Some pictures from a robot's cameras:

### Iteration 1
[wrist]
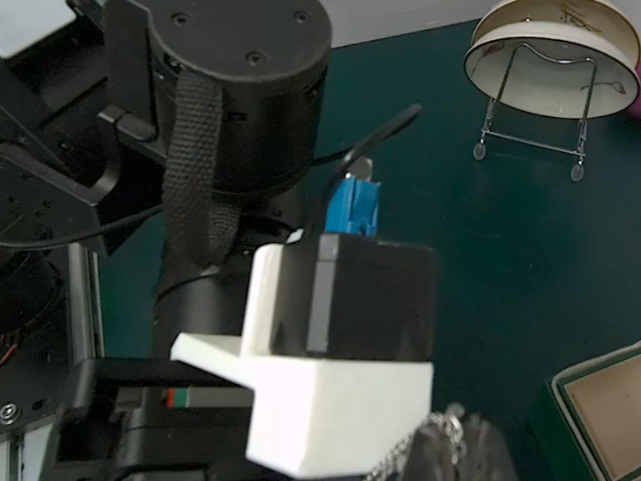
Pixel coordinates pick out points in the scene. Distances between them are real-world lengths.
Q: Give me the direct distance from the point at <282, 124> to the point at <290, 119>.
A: Around 0.3 centimeters

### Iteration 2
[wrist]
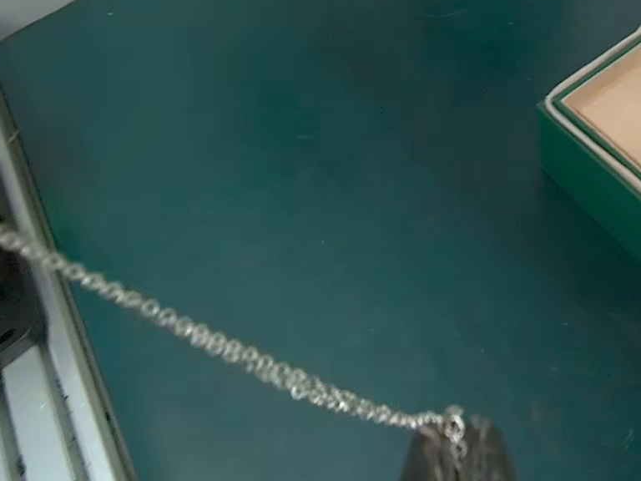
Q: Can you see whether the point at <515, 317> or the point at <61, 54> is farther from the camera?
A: The point at <61, 54>
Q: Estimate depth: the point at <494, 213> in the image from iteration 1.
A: Around 57.6 centimeters
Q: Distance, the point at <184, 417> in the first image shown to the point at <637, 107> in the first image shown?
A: Around 63.5 centimeters

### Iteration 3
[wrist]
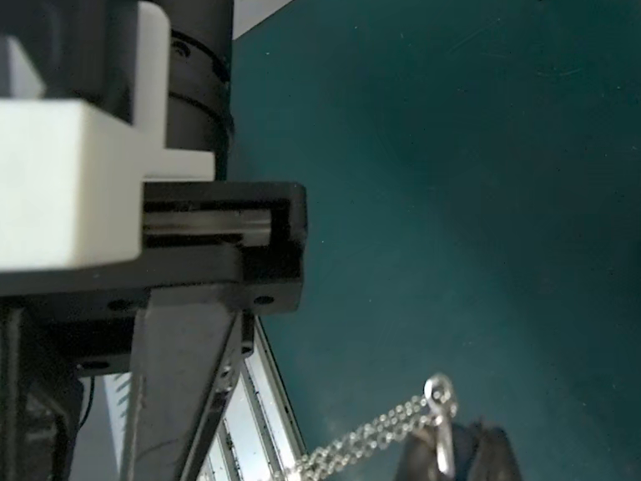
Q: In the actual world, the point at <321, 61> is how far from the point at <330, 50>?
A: Around 1.6 centimeters
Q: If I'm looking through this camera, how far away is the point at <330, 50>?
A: Around 63.6 centimeters
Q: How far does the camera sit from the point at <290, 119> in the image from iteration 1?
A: Around 19.1 centimeters

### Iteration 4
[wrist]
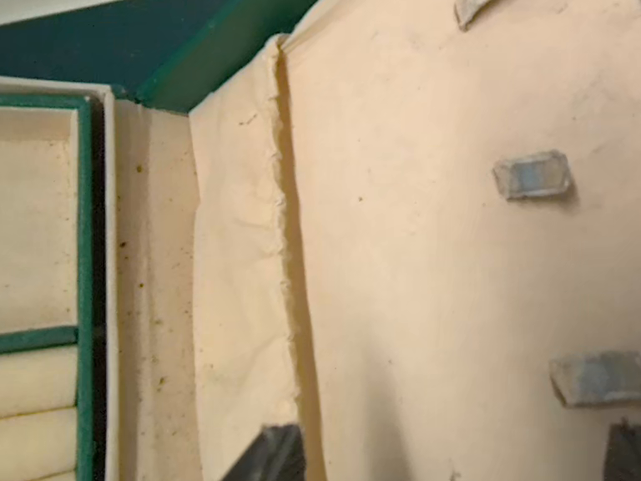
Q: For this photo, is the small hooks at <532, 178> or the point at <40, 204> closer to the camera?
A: The small hooks at <532, 178>

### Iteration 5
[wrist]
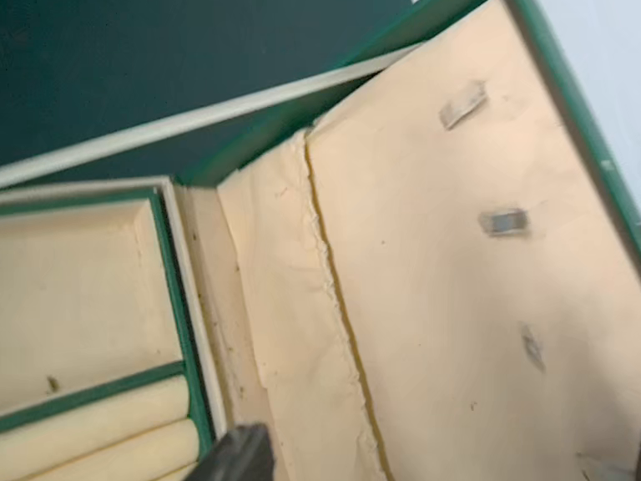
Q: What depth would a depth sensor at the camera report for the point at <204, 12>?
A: Around 37.7 centimeters

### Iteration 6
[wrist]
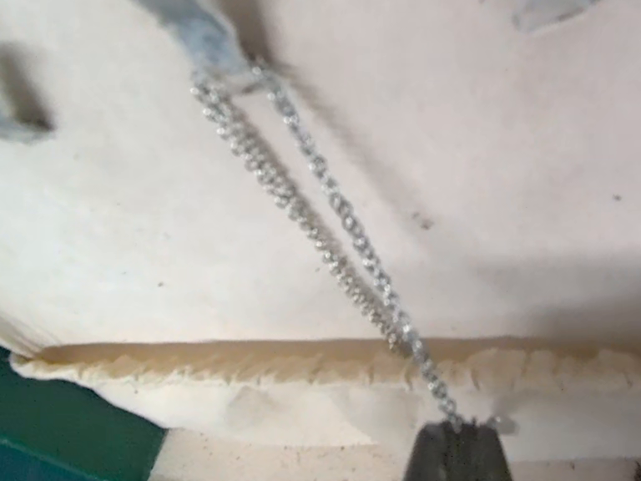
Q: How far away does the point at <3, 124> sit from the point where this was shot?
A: Around 8.9 centimeters
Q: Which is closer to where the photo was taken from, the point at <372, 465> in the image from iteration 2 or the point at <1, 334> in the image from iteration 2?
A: The point at <372, 465> in the image from iteration 2
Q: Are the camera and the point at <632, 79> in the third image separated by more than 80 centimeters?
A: Nope
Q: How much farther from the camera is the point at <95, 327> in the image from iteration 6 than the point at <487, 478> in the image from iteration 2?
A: 6.2 centimeters
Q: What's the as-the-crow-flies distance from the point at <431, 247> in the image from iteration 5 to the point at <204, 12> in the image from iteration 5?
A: Around 25.3 centimeters
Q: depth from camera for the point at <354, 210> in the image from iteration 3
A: Around 51.8 centimeters
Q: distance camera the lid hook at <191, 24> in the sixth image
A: Around 6.6 centimeters
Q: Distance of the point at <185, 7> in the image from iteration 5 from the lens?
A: Around 37.1 centimeters
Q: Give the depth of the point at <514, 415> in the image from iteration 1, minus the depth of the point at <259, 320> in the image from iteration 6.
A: 32.7 centimeters
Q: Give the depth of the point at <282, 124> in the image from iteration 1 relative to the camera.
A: Around 19.0 centimeters
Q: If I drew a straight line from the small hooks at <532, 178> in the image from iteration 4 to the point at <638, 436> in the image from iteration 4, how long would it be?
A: Around 4.7 centimeters
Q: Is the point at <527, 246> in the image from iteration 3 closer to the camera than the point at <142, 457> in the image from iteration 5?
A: Nope
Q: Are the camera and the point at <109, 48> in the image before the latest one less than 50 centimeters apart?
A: Yep
